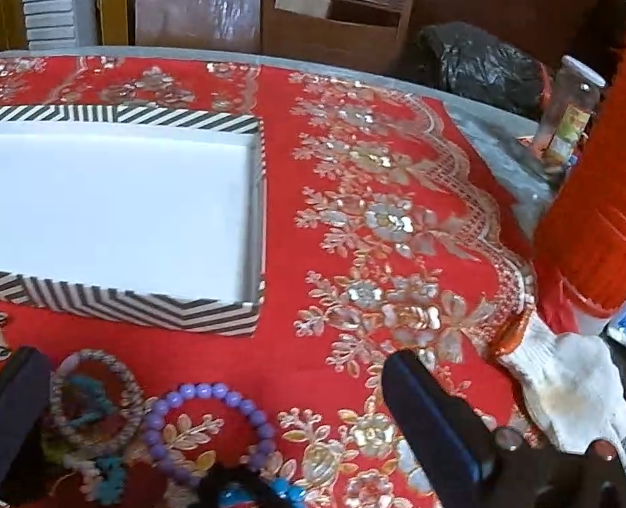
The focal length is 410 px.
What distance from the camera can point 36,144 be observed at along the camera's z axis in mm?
336

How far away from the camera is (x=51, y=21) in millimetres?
887

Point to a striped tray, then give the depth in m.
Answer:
(72, 293), 0.206 m

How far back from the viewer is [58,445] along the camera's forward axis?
0.16m

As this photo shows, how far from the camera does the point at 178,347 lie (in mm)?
234

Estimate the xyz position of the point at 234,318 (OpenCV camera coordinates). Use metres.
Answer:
(-0.045, 0.038, 0.231)

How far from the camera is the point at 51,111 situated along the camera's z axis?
33.7 centimetres

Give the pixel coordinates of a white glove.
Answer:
(565, 390)

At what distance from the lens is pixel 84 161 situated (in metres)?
0.33

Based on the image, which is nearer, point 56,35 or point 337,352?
point 337,352

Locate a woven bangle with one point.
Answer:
(95, 402)

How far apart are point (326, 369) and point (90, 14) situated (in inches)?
52.49

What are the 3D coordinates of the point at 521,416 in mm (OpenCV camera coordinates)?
(161, 117, 252)

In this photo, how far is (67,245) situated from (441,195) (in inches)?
14.37

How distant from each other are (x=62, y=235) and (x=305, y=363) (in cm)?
20.6

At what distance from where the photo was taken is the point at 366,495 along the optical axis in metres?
0.20

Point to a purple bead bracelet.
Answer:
(208, 427)

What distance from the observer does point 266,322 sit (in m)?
0.26

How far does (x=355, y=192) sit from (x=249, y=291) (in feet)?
0.55

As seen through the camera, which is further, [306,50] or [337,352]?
[306,50]

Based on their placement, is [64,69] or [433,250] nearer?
[433,250]
